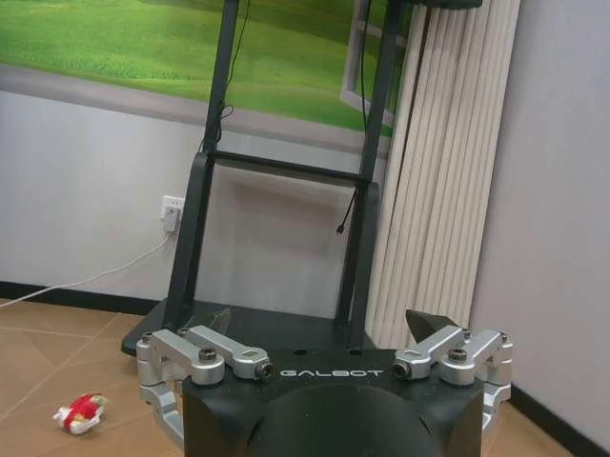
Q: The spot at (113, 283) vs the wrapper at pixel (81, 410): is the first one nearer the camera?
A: no
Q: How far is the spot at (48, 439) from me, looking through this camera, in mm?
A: The spot at (48, 439) sits about 654 millimetres away.
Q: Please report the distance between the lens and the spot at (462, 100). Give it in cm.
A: The spot at (462, 100) sits about 125 centimetres away.
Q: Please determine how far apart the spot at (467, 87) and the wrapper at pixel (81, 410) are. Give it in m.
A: Roughly 1.38 metres.
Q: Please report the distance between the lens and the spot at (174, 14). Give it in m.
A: It's 1.25 metres away.
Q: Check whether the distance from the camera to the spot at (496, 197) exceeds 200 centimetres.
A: no
